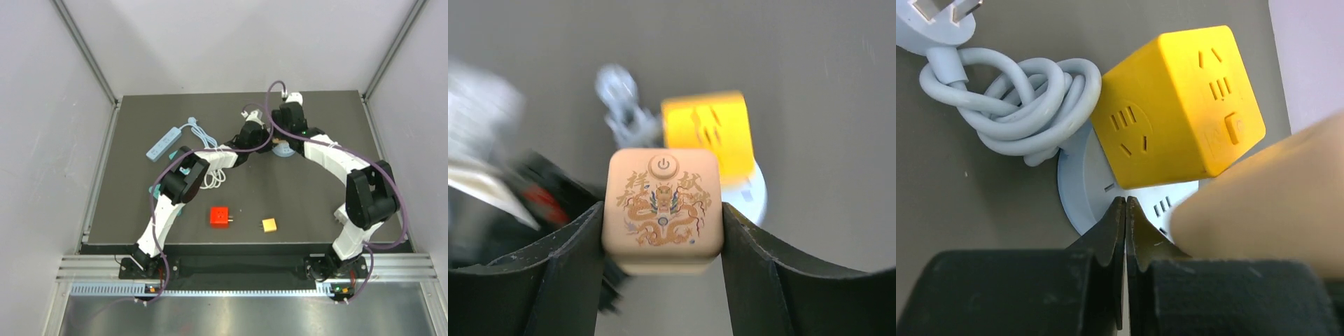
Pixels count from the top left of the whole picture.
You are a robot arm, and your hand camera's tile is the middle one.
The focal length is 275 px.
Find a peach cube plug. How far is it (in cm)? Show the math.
Pixel: (662, 241)
Edges: (604, 211), (721, 211)
Size in pixels = 721 - 604 = 117 px
Real size ≈ 5.4 cm
Depth = focal length · real size / size in pixels = 275 · 5.4 / 117 = 12.7 cm
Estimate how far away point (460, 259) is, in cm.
13.9
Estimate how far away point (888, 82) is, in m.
0.275
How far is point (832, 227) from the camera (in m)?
0.265
